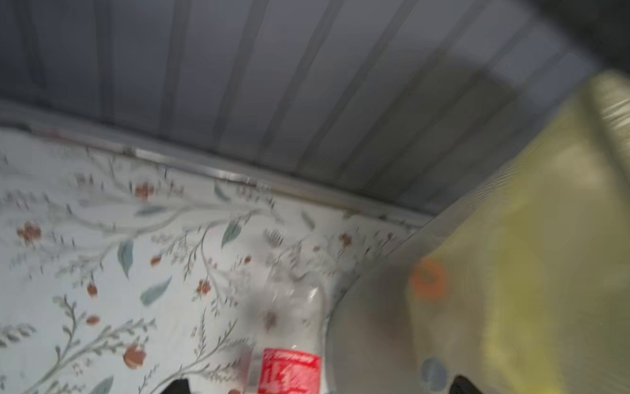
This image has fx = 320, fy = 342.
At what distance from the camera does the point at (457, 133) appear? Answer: It's about 405 mm away.
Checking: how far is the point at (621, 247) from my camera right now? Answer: Somewhere near 110 mm.
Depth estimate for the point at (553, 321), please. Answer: Estimated at 127 mm.
